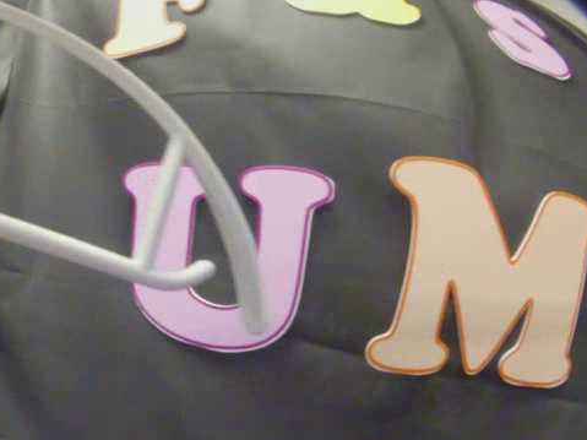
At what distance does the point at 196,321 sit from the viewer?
51.3cm

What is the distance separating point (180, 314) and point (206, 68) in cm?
43.8

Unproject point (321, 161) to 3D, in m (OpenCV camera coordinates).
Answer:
(0.042, -0.088, 0.520)

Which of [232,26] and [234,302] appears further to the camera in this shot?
[232,26]

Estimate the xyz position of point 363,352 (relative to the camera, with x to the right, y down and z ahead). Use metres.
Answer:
(0.099, 0.180, 0.472)

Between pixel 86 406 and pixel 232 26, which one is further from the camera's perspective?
pixel 232 26

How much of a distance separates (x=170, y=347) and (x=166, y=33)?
1.981ft

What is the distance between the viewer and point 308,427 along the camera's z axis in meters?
0.459

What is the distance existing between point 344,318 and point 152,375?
29.2 centimetres

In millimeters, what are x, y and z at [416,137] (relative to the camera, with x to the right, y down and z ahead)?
(176, -132, 513)

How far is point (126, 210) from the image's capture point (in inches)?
21.53

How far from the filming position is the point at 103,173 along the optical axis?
0.563 meters

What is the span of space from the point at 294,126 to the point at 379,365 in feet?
1.199

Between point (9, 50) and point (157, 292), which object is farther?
point (9, 50)

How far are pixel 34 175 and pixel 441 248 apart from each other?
64.4 centimetres

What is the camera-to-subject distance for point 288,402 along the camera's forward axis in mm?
470

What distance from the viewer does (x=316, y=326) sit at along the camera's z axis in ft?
1.593

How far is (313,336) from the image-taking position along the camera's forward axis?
0.485 meters

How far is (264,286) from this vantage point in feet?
1.648

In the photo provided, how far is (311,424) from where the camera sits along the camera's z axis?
0.459 metres

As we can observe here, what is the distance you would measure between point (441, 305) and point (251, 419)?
12.12 inches
